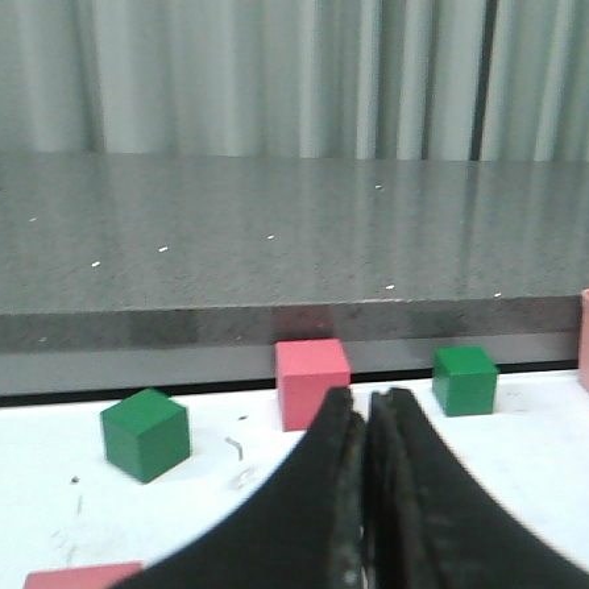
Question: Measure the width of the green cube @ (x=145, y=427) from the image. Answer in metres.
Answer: Around 0.071 m.

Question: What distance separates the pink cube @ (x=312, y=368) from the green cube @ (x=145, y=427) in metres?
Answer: Around 0.145 m.

